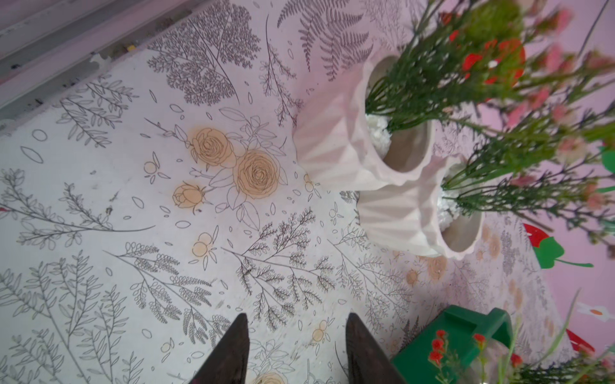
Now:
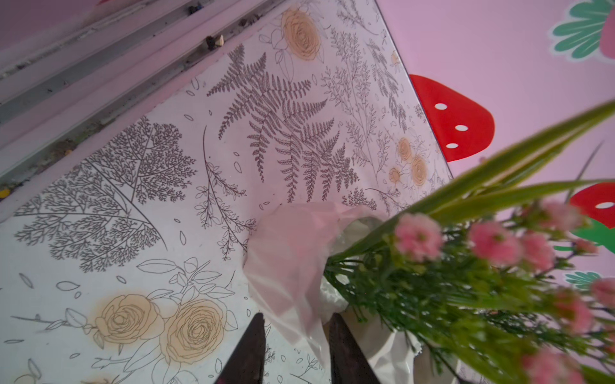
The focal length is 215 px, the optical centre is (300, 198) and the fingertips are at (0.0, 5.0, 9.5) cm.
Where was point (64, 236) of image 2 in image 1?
[175, 71]
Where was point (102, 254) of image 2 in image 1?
[197, 92]
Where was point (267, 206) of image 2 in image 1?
[312, 92]
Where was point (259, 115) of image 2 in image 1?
[308, 15]
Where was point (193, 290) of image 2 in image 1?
[256, 142]
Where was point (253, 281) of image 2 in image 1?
[300, 150]
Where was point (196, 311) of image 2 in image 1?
[258, 159]
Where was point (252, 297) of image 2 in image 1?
[298, 163]
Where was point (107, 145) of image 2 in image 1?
[202, 12]
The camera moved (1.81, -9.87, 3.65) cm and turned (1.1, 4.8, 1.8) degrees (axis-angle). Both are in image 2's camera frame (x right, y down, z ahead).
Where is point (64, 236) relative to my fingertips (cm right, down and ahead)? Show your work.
Match in image 1: (175, 71)
Lens distortion: small, but non-square pixels can throw off triangulation
Estimated depth ≈ 11.3 cm
Right of the camera ≈ -12.4 cm
Down from the camera ≈ 1.8 cm
From the fingertips = (right, down, depth) - fingertips = (-12.4, 1.8, 11.3) - (0.0, 5.0, 9.5) = (-12.4, -3.2, 1.8) cm
Between the fingers? no
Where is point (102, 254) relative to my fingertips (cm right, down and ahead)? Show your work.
Match in image 1: (197, 92)
Lens distortion: small, but non-square pixels can throw off triangulation
Estimated depth ≈ 12.1 cm
Right of the camera ≈ -11.2 cm
Down from the camera ≈ 2.9 cm
From the fingertips = (right, down, depth) - fingertips = (-11.2, 2.9, 12.1) - (0.0, 5.0, 9.5) = (-11.2, -2.1, 2.6) cm
Between the fingers? no
